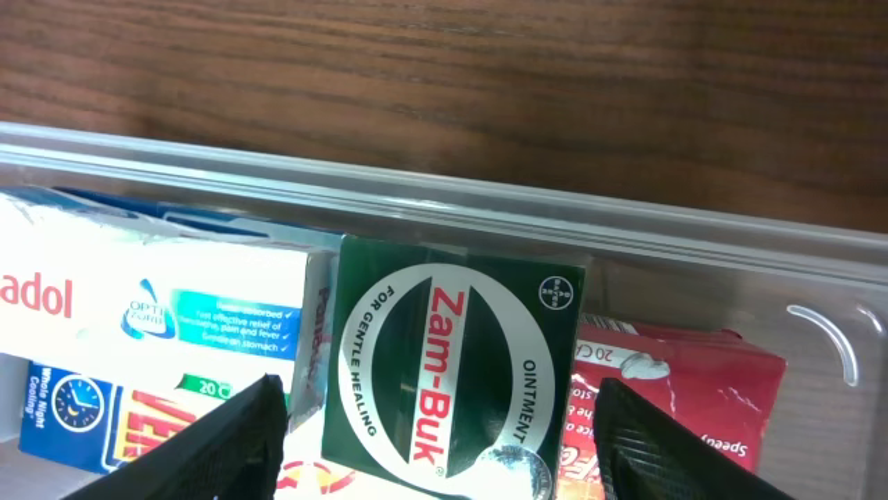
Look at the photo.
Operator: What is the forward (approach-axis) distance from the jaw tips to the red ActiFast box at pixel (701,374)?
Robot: about 2.3 cm
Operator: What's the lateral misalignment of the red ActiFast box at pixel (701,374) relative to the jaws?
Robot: right by 6.9 cm
